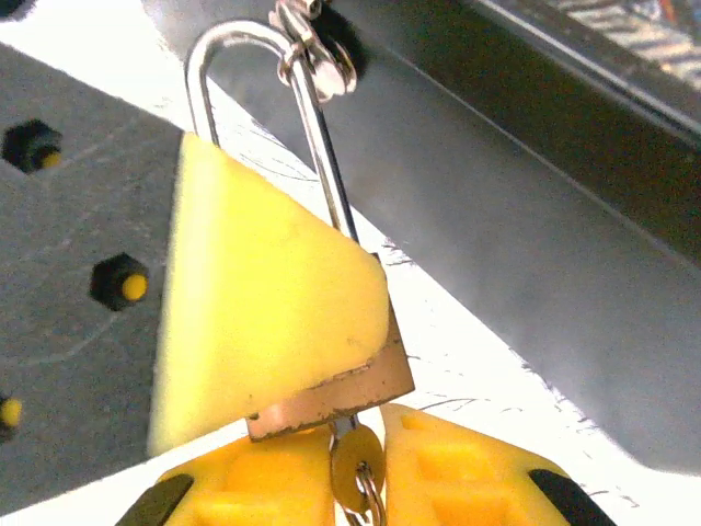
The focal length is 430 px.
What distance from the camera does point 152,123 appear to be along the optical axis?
4.7 centimetres

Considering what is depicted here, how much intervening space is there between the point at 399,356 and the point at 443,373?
0.063m

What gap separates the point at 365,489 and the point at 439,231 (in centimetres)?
6.7

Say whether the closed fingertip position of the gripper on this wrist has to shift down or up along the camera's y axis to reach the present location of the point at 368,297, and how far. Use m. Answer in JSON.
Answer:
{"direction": "up", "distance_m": 0.030}

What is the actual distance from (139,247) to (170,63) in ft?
0.569

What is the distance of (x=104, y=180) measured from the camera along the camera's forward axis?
0.147ft

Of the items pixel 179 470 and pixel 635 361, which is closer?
pixel 179 470

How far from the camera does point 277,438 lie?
0.240ft

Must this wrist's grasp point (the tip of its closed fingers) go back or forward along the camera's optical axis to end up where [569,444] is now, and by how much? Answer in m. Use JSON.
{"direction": "forward", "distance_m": 0.028}

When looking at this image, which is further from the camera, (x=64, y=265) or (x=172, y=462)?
(x=172, y=462)

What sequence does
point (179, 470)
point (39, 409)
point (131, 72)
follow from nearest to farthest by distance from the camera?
point (39, 409), point (179, 470), point (131, 72)

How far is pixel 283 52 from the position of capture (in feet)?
0.269

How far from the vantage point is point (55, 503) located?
0.423 feet

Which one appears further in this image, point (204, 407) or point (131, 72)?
point (131, 72)

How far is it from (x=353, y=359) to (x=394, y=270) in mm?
83

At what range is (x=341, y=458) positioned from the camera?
0.234 feet

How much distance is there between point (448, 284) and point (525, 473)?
76 mm

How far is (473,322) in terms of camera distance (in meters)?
0.135

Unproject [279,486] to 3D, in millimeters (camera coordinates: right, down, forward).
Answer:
(-11, 32, 61)

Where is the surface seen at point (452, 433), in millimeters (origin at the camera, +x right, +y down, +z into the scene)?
(17, 30, 74)

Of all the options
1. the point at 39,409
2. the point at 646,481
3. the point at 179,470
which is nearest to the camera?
the point at 39,409

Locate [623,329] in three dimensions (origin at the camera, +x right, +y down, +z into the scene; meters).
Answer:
(0.054, 0.013, 0.085)

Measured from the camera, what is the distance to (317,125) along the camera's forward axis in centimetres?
8.1

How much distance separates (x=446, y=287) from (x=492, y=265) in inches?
1.23

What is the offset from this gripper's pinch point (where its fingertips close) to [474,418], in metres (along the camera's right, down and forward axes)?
(0.035, 0.010, 0.033)

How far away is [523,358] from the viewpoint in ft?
0.426

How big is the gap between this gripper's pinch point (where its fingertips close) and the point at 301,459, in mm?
27
